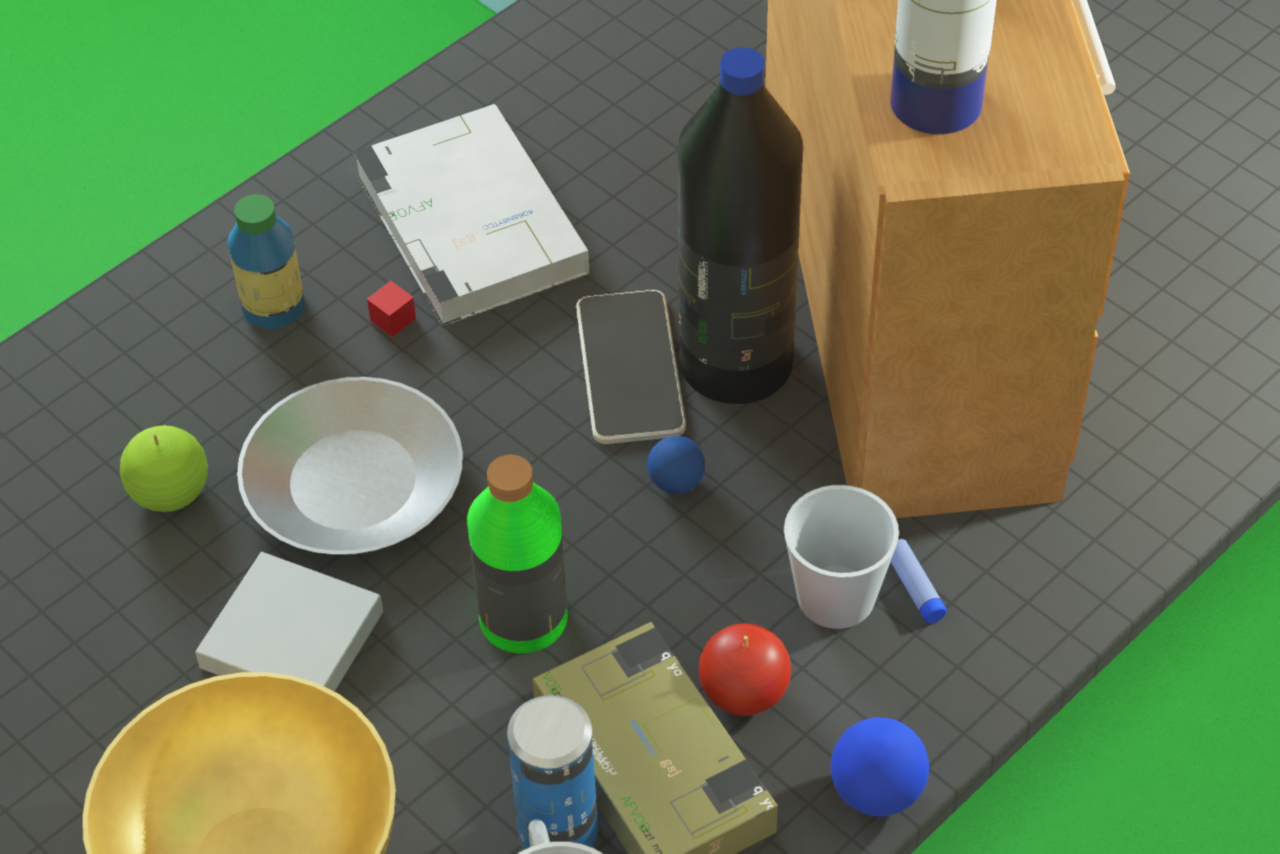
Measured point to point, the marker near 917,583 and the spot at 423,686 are 0.36 meters apart.
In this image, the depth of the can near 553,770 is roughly 1.53 meters.
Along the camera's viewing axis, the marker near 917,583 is 1.75 meters out.
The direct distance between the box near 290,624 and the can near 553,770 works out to 0.29 meters.
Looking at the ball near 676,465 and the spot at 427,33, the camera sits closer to the ball near 676,465.
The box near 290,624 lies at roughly 1.73 meters from the camera.
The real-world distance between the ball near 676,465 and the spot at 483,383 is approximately 0.19 meters.
